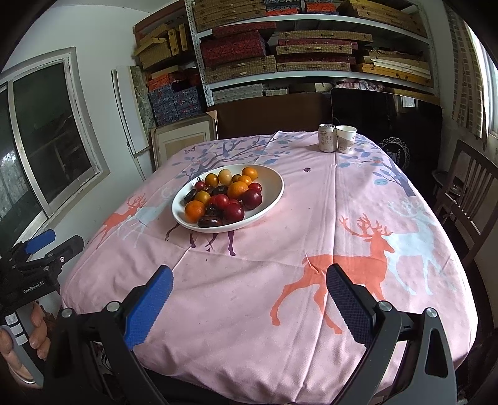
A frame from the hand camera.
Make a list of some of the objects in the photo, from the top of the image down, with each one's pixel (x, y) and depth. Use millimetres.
- metal beverage can: [327, 134], 555 mm
- white paper cup: [346, 135], 520 mm
- orange fruit: [251, 172], 469 mm
- orange fruit: [211, 180], 477 mm
- white plate: [272, 183], 443 mm
- red cherry tomato: [200, 185], 473 mm
- orange fruit: [235, 190], 402 mm
- orange fruit: [203, 196], 415 mm
- red cherry tomato: [222, 201], 378 mm
- orange fruit: [195, 209], 376 mm

